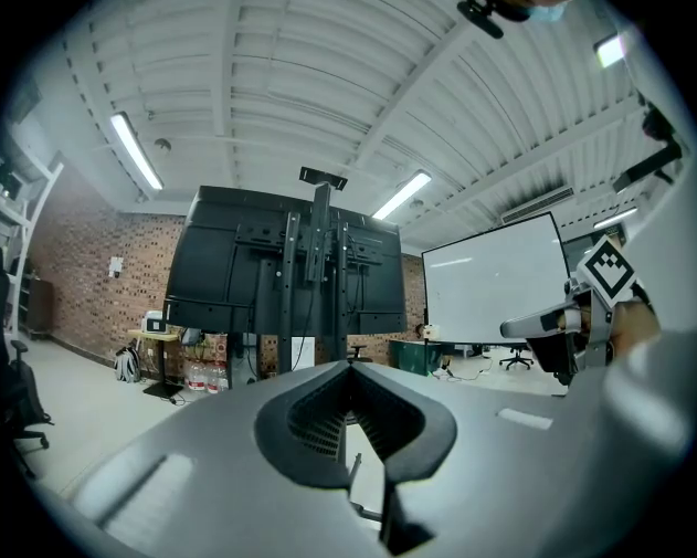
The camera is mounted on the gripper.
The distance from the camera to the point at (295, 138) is 148.1 cm.
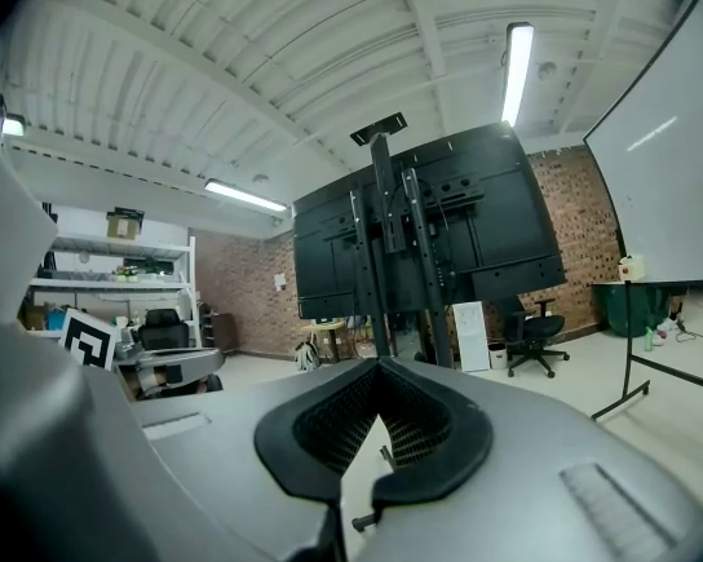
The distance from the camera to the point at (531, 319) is 145.1 cm.
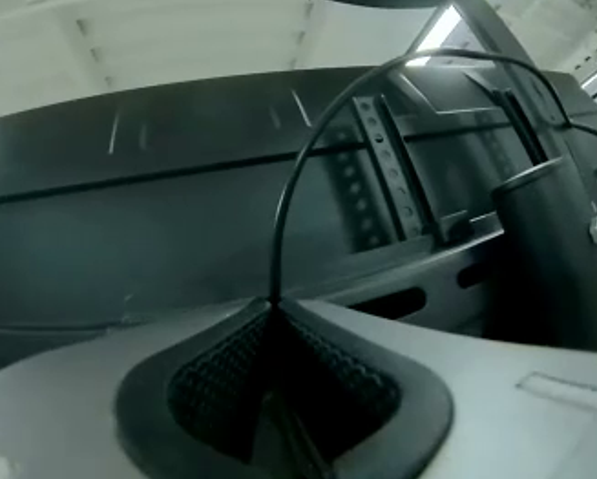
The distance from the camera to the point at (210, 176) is 21.4 cm.
